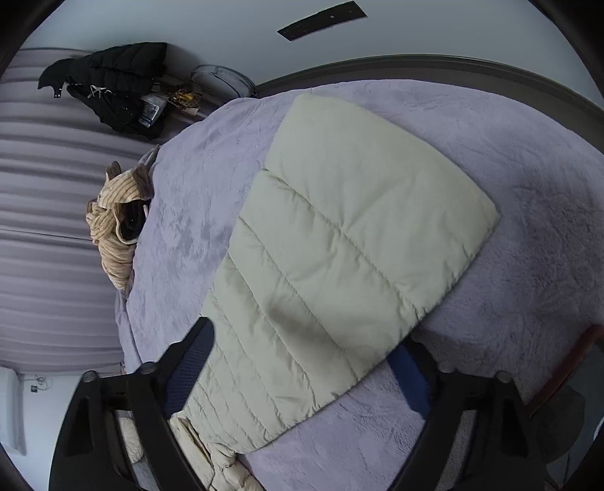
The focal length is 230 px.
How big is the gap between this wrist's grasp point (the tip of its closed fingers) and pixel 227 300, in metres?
0.099

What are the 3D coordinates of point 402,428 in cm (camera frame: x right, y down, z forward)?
(6.3, 10.0, 9.9)

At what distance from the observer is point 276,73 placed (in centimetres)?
108.8

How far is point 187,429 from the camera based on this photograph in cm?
31.8

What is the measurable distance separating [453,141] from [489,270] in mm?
70

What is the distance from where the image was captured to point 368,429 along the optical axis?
0.375 ft

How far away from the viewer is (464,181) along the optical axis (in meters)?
0.076

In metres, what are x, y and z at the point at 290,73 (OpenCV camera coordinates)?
(-0.031, -1.099, 1.068)

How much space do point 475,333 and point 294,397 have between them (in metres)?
0.130

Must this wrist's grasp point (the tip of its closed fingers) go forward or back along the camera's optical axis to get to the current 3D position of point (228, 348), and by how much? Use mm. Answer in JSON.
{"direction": "forward", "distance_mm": 77}

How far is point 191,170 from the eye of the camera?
0.314 metres

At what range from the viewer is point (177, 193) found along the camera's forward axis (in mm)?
346

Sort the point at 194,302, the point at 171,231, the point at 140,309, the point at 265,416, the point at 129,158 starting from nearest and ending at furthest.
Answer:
the point at 265,416 < the point at 194,302 < the point at 171,231 < the point at 140,309 < the point at 129,158

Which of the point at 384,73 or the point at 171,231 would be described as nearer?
the point at 171,231

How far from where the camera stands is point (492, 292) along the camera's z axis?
0.263ft

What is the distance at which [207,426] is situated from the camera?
0.868 ft

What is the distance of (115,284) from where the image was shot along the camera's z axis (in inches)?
33.52

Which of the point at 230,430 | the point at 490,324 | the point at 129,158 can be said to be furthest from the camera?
the point at 129,158

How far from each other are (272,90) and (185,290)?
58.31 inches

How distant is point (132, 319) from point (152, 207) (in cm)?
54.7

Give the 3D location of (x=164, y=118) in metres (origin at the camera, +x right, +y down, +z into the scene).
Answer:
(-0.977, -1.042, 1.295)

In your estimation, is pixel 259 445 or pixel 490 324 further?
pixel 259 445

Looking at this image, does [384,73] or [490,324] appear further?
[384,73]

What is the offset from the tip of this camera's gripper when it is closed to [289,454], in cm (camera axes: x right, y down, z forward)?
(-0.7, 15.9, 4.1)

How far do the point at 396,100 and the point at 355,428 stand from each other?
8.86 inches

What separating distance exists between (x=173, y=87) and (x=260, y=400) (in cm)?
186.2

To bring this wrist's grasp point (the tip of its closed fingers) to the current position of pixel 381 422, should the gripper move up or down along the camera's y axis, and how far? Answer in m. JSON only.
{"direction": "down", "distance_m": 0.064}
